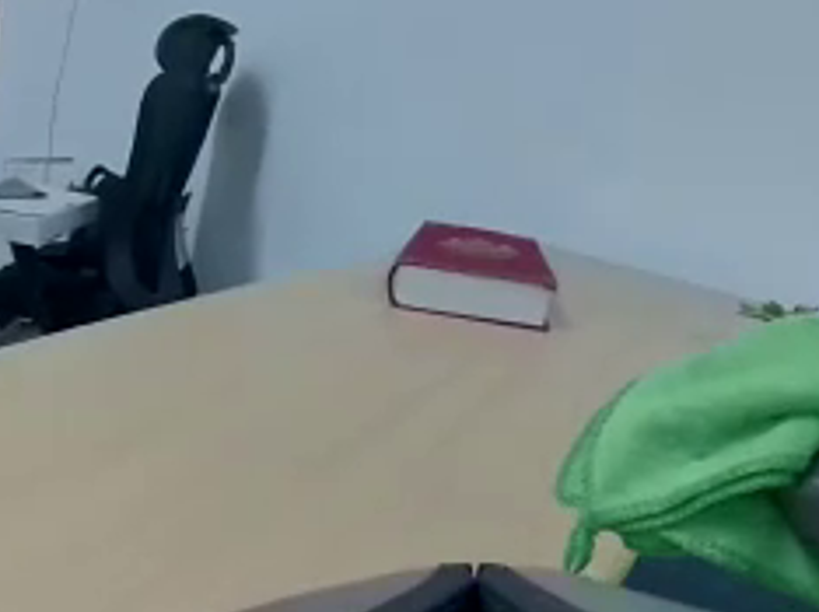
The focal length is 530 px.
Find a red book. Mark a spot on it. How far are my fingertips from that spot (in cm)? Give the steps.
Where the fingertips would meet: pixel (506, 543), depth ≈ 11.0 cm
Red book: pixel (484, 274), depth ≈ 55.6 cm
Ahead = object depth - fingertip depth = 55.6 - 11.0 = 44.6 cm
Right of the fingertips ≈ 0.7 cm
Down from the fingertips ≈ -8.1 cm
Total distance = sqrt(ahead^2 + right^2 + down^2) = sqrt(44.6^2 + 0.7^2 + (-8.1)^2) = 45.3 cm
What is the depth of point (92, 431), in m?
0.270
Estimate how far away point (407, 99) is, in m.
1.219
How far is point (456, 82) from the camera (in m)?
1.155
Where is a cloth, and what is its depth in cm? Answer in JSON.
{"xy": [687, 463], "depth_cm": 14.4}
